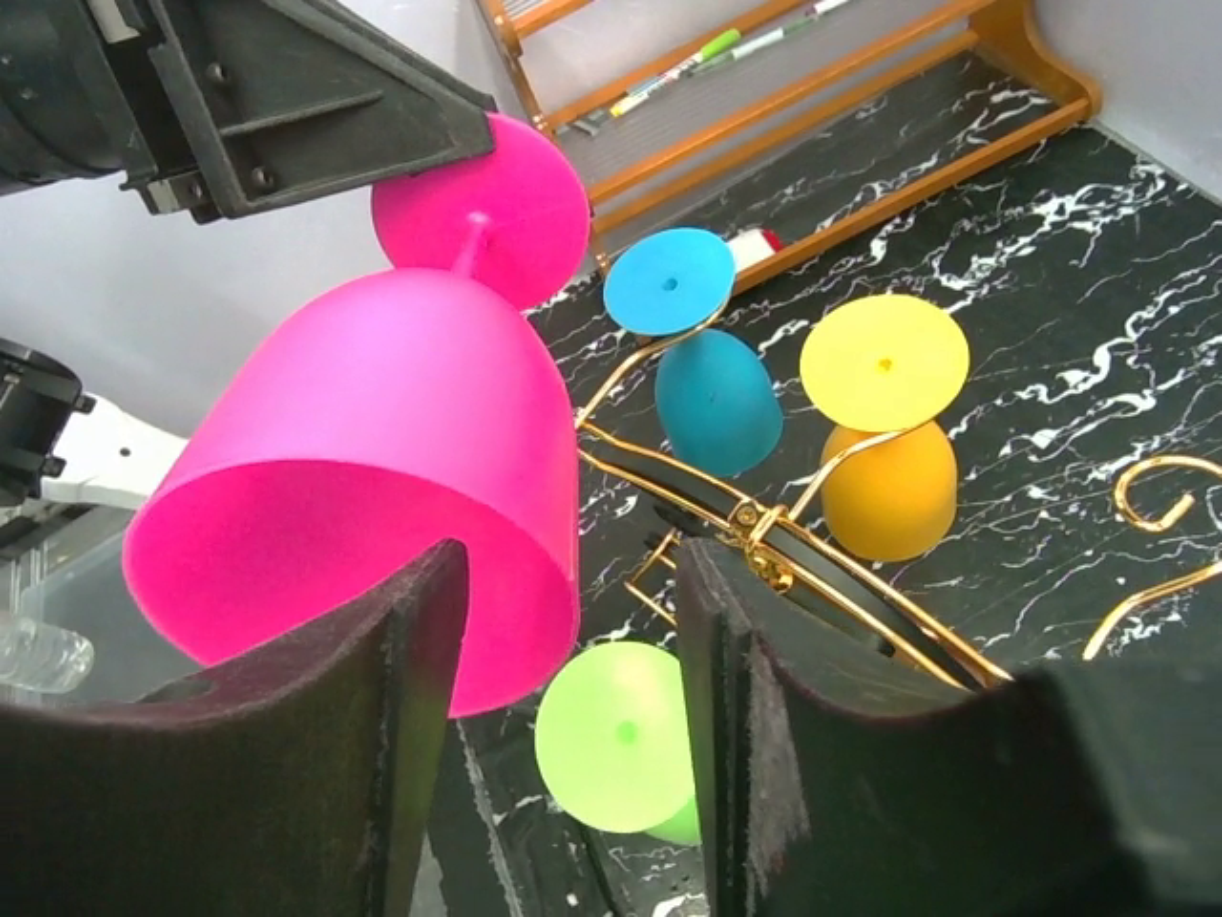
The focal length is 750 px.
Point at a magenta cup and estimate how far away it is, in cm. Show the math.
Location: (396, 421)
Endpoints: (191, 440), (575, 519)
Span in pixels = sqrt((575 - 191)**2 + (519 - 440)**2) = 392 px
Real span ~ 7.3 cm
Depth = focal length * real span / span in pixels = 750 * 7.3 / 392 = 14.0 cm
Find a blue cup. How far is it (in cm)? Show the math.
Location: (718, 409)
Endpoints: (664, 425), (770, 382)
Span in pixels = sqrt((770 - 664)**2 + (425 - 382)**2) = 114 px
Real span ~ 7.6 cm
Depth = focal length * real span / span in pixels = 750 * 7.6 / 114 = 50.0 cm
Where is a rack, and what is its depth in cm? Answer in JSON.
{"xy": [652, 163], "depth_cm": 64.0}
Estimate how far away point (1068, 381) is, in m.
0.599
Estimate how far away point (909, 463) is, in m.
0.404
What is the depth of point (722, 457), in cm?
51.5
